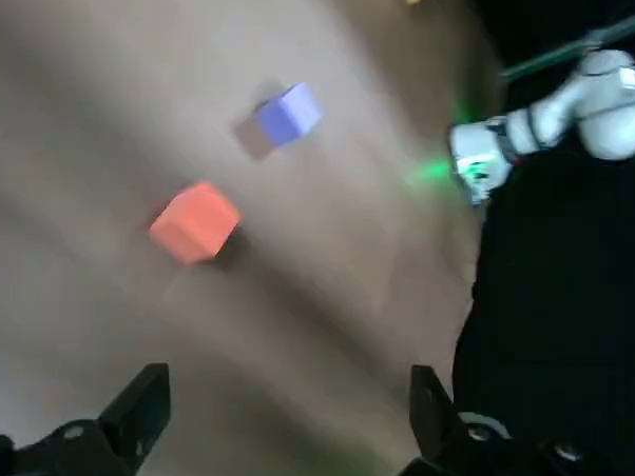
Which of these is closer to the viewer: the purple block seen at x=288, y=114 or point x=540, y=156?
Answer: The purple block seen at x=288, y=114.
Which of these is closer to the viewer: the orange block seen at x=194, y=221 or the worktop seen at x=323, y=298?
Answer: The orange block.
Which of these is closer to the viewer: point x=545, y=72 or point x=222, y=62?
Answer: Point x=222, y=62.
